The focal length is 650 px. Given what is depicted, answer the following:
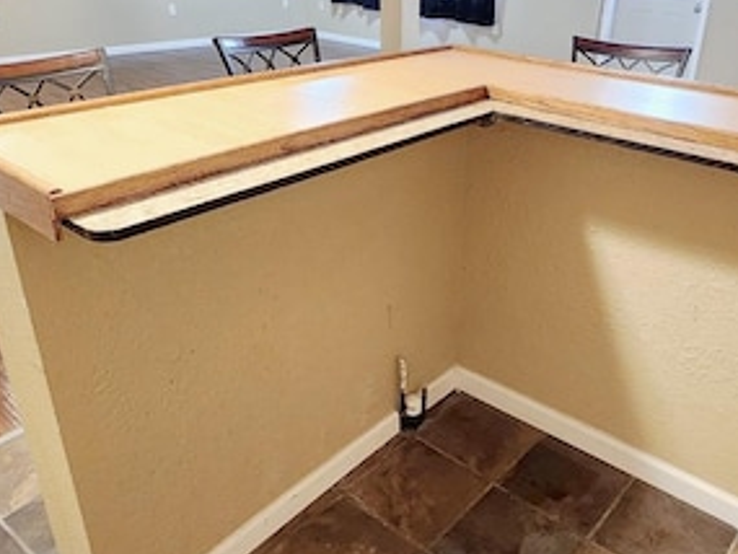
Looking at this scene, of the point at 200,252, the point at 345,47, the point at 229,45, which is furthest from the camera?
the point at 345,47

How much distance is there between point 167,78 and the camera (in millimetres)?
6329

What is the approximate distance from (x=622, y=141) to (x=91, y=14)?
23.4 feet

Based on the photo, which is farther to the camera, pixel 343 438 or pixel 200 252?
pixel 343 438

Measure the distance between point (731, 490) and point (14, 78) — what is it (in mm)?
2221

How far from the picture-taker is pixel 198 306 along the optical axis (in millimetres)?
1325

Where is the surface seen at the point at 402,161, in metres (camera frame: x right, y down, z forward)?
(0.10, -0.29, 1.62)

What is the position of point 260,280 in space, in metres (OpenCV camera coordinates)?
(-0.22, 0.00, 1.42)

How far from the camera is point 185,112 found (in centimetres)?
116

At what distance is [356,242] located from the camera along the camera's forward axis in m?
1.60

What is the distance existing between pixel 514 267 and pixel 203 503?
0.99 meters

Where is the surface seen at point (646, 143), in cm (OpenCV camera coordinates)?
(54, -26, 117)

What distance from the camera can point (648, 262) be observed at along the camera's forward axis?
60.0 inches

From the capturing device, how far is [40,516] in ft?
5.84

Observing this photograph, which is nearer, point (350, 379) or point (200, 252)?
point (200, 252)

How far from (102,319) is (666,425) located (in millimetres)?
1379

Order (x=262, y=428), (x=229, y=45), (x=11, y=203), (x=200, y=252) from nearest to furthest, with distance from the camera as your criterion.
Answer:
(x=11, y=203) → (x=200, y=252) → (x=262, y=428) → (x=229, y=45)

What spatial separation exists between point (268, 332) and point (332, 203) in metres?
0.32

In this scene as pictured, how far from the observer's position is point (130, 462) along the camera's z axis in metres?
1.32

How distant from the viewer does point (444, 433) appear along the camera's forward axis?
6.47ft

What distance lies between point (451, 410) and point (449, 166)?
784 mm

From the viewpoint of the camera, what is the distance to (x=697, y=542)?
1.60 metres

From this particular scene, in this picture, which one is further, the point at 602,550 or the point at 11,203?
the point at 602,550
